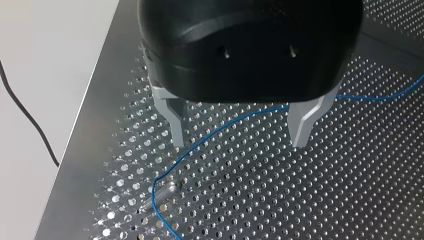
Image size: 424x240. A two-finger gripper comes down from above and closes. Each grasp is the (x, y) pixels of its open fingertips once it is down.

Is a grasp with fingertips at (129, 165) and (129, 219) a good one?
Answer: No

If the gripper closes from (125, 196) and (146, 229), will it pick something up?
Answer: No

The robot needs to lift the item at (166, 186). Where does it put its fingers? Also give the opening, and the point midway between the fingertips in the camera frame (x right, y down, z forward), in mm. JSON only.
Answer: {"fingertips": [[155, 177], [176, 207]], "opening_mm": 34, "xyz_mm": [-45, 58, 278]}

